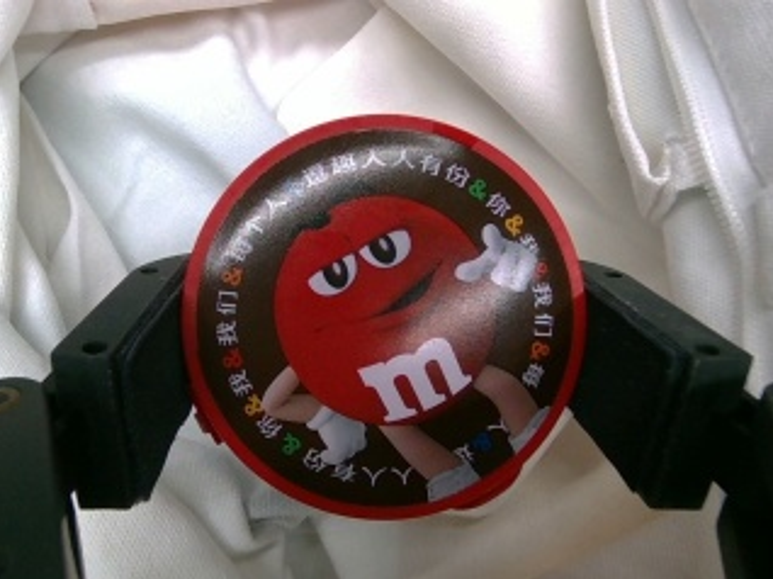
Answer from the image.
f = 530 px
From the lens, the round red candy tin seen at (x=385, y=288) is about 2.9 inches away.
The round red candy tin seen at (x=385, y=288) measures 2.3 inches across.
